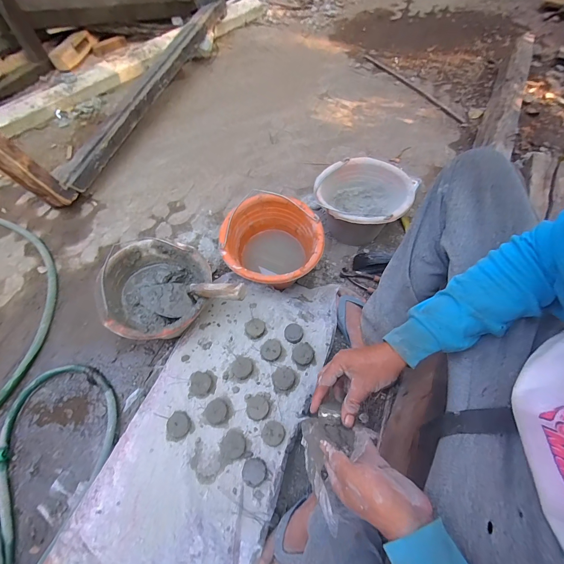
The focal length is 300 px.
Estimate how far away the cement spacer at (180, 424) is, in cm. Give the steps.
Endpoints: (178, 410), (178, 441)
True size ≈ 6.2 cm
Size in the image = 441 − 410 = 31 px
Depth = focal length × true size ÷ size in the image = 300 × 6.2 ÷ 31 = 60.0 cm
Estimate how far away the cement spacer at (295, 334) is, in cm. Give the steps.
Endpoints: (293, 322), (293, 344)
True size ≈ 5.0 cm
Size in the image = 344 − 322 = 22 px
Depth = focal length × true size ÷ size in the image = 300 × 5.0 ÷ 22 = 68.2 cm
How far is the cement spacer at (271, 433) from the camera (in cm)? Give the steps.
Endpoints: (273, 420), (273, 447)
True size ≈ 5.3 cm
Size in the image = 447 − 420 = 27 px
Depth = focal length × true size ÷ size in the image = 300 × 5.3 ÷ 27 = 58.9 cm
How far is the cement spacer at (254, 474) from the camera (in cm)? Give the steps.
Endpoints: (254, 457), (254, 487)
True size ≈ 5.8 cm
Size in the image = 487 − 457 = 30 px
Depth = focal length × true size ÷ size in the image = 300 × 5.8 ÷ 30 = 58.0 cm
